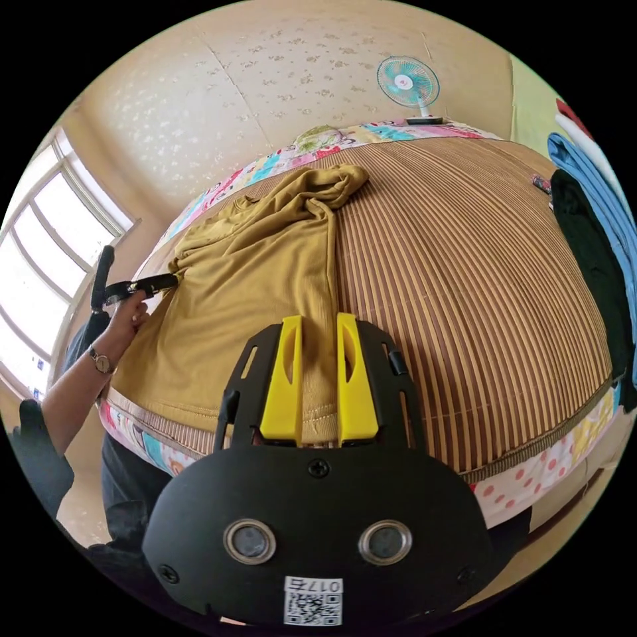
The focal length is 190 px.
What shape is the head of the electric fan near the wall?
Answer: The head of the fan is round.
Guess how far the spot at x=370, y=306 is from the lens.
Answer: 16.0 cm
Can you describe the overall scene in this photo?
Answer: A mustard-coloured garment is spread out on a bed covered with a brown striped mat, with a gripper with yellow fingertips in the foreground. A person's arm reaches in from the left beside a bright window. A fan stands near the patterned wall, and other folded fabrics sit on the right.
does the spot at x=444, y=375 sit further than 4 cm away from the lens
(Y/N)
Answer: Y
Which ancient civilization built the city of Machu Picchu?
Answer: Machu Picchu was built by the Inca civilization.
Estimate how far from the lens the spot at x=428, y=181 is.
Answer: 23.5 cm
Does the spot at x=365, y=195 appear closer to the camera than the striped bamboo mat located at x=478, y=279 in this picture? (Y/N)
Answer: N
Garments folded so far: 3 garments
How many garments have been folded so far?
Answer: So far, 3 garments have been folded.
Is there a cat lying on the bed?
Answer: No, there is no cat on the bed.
